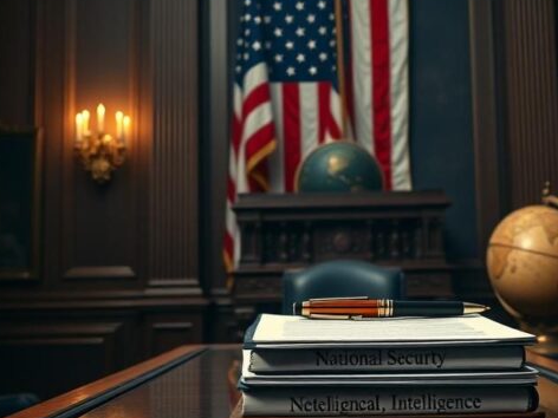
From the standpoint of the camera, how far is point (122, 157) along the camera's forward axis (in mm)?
6072

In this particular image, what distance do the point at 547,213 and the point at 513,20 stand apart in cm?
235

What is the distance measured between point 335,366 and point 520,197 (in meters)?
5.14

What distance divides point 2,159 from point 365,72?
9.46 feet

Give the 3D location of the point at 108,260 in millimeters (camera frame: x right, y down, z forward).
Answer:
(-1304, 394, 6111)

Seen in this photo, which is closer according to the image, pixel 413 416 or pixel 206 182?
pixel 413 416

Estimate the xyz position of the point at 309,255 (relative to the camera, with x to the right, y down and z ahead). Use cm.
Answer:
(21, 32, 545)

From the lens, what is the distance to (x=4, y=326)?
6.03m

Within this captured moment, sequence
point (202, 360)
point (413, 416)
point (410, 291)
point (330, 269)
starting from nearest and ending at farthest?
1. point (413, 416)
2. point (202, 360)
3. point (330, 269)
4. point (410, 291)

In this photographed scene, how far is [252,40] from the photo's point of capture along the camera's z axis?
19.6 feet

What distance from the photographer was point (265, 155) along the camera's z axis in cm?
587

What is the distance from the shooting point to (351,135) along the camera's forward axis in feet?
19.8

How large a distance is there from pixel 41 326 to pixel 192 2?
8.88 ft

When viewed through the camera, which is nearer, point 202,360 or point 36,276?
point 202,360

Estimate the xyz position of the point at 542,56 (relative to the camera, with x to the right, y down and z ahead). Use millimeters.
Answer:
(2022, -1178, 5911)

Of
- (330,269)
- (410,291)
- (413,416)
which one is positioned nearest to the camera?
(413,416)

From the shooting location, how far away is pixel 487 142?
5986 millimetres

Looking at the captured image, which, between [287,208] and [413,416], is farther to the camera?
[287,208]

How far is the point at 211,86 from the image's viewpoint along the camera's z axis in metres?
6.19

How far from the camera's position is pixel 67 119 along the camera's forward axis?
620 cm

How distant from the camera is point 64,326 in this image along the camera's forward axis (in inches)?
236

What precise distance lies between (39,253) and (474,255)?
3314mm

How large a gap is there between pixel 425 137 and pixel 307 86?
995 mm
